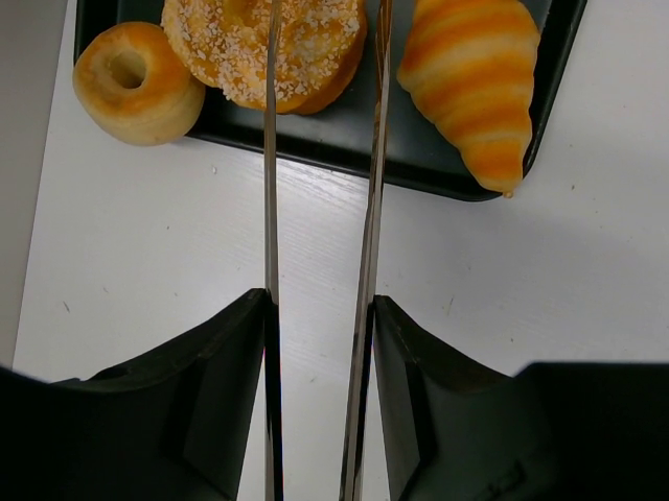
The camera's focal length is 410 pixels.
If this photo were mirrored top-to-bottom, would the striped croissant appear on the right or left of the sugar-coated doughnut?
right

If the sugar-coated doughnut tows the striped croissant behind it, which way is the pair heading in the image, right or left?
left

